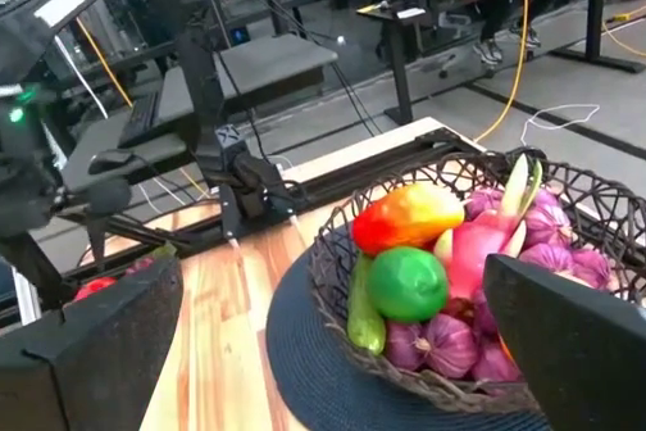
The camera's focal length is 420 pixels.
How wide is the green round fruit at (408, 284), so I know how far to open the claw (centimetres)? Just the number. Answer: 7
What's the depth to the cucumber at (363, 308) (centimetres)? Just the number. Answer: 38
